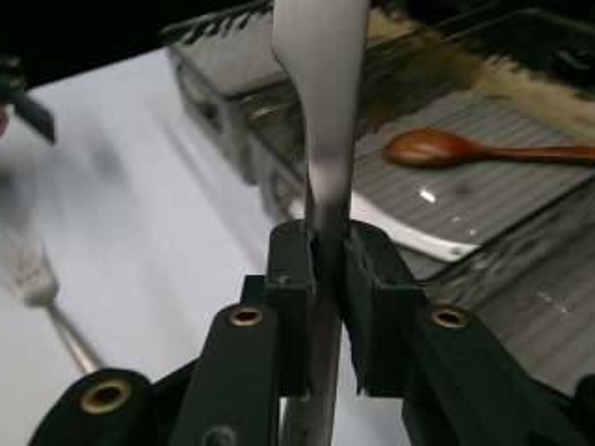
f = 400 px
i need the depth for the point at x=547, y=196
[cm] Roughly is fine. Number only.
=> 28
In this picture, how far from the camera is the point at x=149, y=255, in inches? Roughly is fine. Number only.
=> 11
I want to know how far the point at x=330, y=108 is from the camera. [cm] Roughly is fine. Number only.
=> 9
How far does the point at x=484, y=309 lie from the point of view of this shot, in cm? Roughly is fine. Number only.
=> 23
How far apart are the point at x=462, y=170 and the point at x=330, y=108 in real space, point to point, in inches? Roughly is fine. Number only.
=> 10
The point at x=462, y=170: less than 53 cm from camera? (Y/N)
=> Y.
